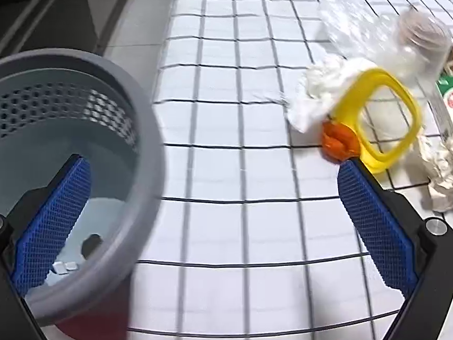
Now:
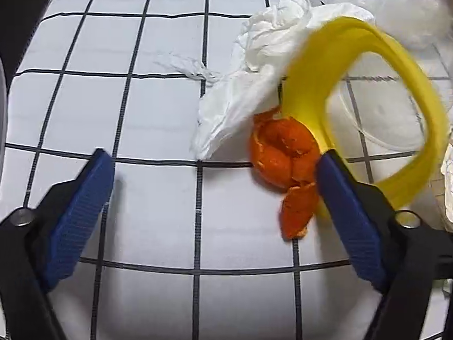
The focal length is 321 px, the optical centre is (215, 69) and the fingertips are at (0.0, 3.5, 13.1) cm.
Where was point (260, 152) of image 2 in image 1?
[327, 140]
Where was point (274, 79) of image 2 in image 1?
[331, 101]
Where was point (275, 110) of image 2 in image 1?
[332, 119]
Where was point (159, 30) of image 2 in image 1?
[250, 76]
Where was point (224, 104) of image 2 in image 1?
[303, 116]
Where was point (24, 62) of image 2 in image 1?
[161, 95]
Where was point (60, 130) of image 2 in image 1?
[203, 134]
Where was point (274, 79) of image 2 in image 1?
[332, 101]
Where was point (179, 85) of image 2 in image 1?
[271, 107]
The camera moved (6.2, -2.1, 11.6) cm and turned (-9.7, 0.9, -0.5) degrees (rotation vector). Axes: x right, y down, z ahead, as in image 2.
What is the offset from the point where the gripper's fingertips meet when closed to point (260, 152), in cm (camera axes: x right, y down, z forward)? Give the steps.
In image 1: (327, 140)
Lens distortion: too large to triangulate
Depth by eye: about 12.6 cm
Right of the camera = (x - centre x) * depth / focal length = (260 - 215) * 12.6 / 321 = 1.8 cm
Down from the camera = (y - centre y) * depth / focal length = (152 - 69) * 12.6 / 321 = 3.3 cm
From the fingertips = (right, down, depth) - fingertips = (1.8, 3.3, 12.6) - (0.0, 3.5, 13.1) = (1.8, -0.2, -0.5) cm
If I closed now, would that point be between the fingertips? yes
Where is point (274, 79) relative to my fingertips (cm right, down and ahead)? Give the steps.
In image 1: (331, 101)
Lens distortion: too large to triangulate
Depth by eye: about 13.7 cm
Right of the camera = (x - centre x) * depth / focal length = (274 - 215) * 13.7 / 321 = 2.5 cm
Down from the camera = (y - centre y) * depth / focal length = (79 - 69) * 13.7 / 321 = 0.4 cm
From the fingertips = (right, down, depth) - fingertips = (2.5, 0.4, 13.7) - (0.0, 3.5, 13.1) = (2.5, -3.1, 0.6) cm
If I closed now, would that point be between the fingertips? no
